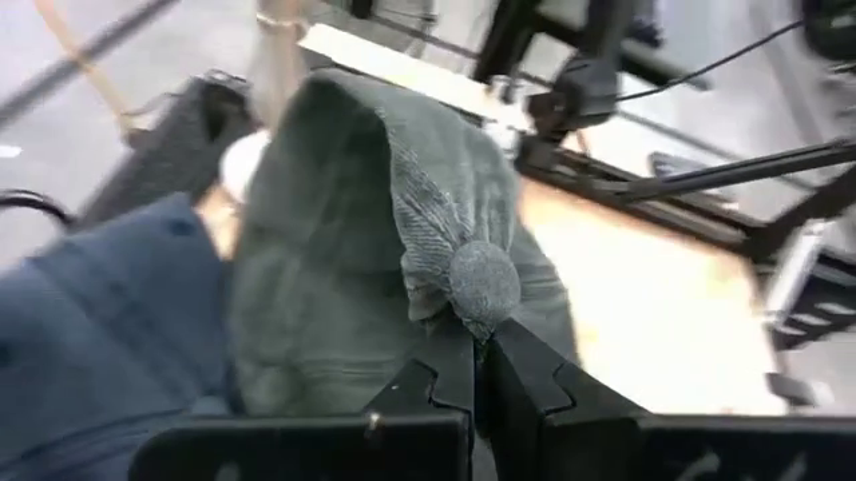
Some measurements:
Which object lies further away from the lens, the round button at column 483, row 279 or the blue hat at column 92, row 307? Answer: blue hat
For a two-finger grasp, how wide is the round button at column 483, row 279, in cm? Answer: 1.5
